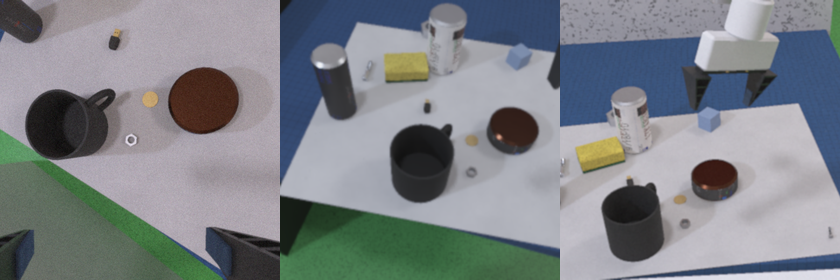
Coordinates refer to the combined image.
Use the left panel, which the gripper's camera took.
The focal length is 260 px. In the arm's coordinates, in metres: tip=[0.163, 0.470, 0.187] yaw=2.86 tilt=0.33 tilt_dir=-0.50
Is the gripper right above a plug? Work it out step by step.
Plug: at (114, 40)
Where the gripper would land: (163, 176)
Offset right in the image ≈ -0.067 m
Offset up in the image ≈ 0.202 m
Image right, in the arm's axes = (cos(yaw), sin(yaw)) = (cos(2.86), sin(2.86)) = (-0.961, 0.278)
Image up, in the arm's axes = (-sin(yaw), cos(yaw)) = (-0.278, -0.961)
Move = offset right * image right + offset up * image up = -0.067 * (-0.961, 0.278) + 0.202 * (-0.278, -0.961) = (0.008, -0.213) m
Goal = tip + move = (0.163, 0.470) + (0.008, -0.213) = (0.171, 0.257) m
Distance to move = sqrt(0.008^2 + (-0.213)^2) = 0.213 m
Lined up (within 0.02 m)? 0.213 >= 0.02, so no
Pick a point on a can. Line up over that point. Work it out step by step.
Can: at (203, 100)
Where the gripper would land: (163, 176)
Offset right in the image ≈ 0.054 m
Offset up in the image ≈ 0.103 m
Image right, in the arm's axes = (cos(yaw), sin(yaw)) = (cos(2.86), sin(2.86)) = (-0.961, 0.278)
Image up, in the arm's axes = (-sin(yaw), cos(yaw)) = (-0.278, -0.961)
Move = offset right * image right + offset up * image up = 0.054 * (-0.961, 0.278) + 0.103 * (-0.278, -0.961) = (-0.081, -0.084) m
Goal = tip + move = (0.163, 0.470) + (-0.081, -0.084) = (0.082, 0.386) m
Distance to move = sqrt((-0.081)^2 + (-0.084)^2) = 0.117 m
Lined up to begin with (within 0.02 m)? 0.117 >= 0.02, so no
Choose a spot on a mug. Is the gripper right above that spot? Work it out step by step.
Mug: at (67, 124)
Where the gripper would land: (163, 176)
Offset right in the image ≈ -0.149 m
Offset up in the image ≈ 0.081 m
Image right, in the arm's axes = (cos(yaw), sin(yaw)) = (cos(2.86), sin(2.86)) = (-0.961, 0.278)
Image up, in the arm's axes = (-sin(yaw), cos(yaw)) = (-0.278, -0.961)
Move = offset right * image right + offset up * image up = -0.149 * (-0.961, 0.278) + 0.081 * (-0.278, -0.961) = (0.121, -0.119) m
Goal = tip + move = (0.163, 0.470) + (0.121, -0.119) = (0.284, 0.351) m
Distance to move = sqrt(0.121^2 + (-0.119)^2) = 0.170 m
Lined up (within 0.02 m)? 0.170 >= 0.02, so no
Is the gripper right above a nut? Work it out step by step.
Nut: at (127, 138)
Where the gripper would land: (163, 176)
Offset right in the image ≈ -0.050 m
Offset up in the image ≈ 0.056 m
Image right, in the arm's axes = (cos(yaw), sin(yaw)) = (cos(2.86), sin(2.86)) = (-0.961, 0.278)
Image up, in the arm's axes = (-sin(yaw), cos(yaw)) = (-0.278, -0.961)
Move = offset right * image right + offset up * image up = -0.050 * (-0.961, 0.278) + 0.056 * (-0.278, -0.961) = (0.032, -0.068) m
Goal = tip + move = (0.163, 0.470) + (0.032, -0.068) = (0.195, 0.402) m
Distance to move = sqrt(0.032^2 + (-0.068)^2) = 0.075 m
Lined up (within 0.02 m)? 0.075 >= 0.02, so no
